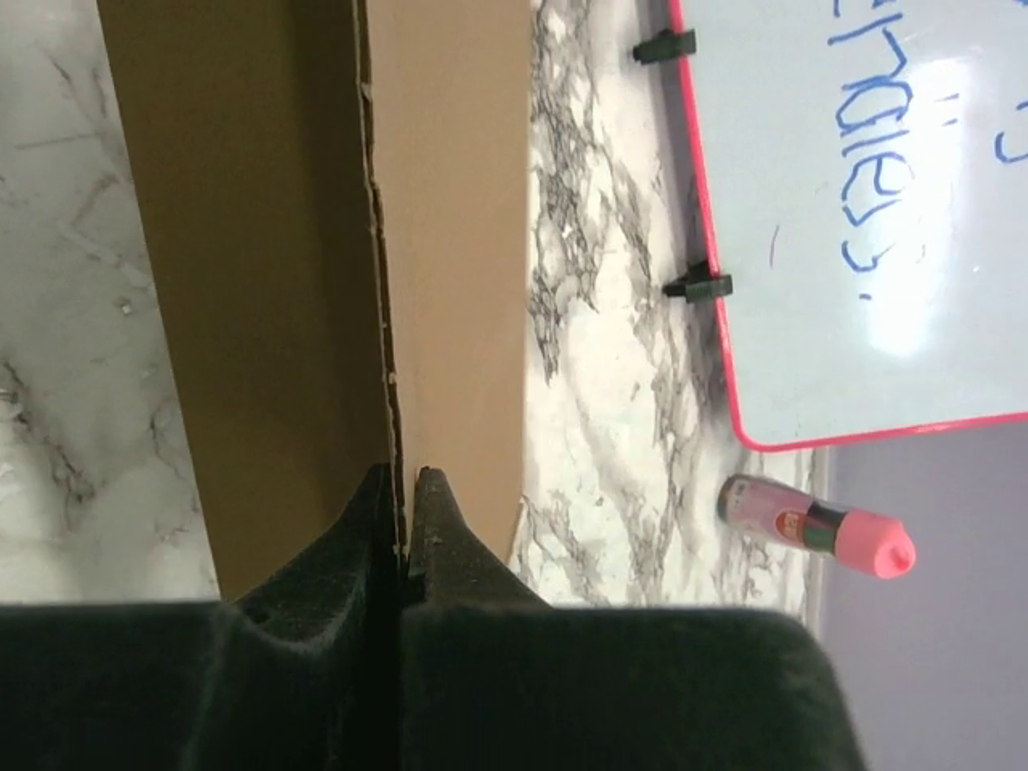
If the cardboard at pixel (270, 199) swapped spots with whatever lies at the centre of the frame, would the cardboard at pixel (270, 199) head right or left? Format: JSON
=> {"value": "right"}
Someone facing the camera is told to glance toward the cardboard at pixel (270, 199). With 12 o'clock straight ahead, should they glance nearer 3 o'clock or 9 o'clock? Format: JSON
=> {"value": "3 o'clock"}
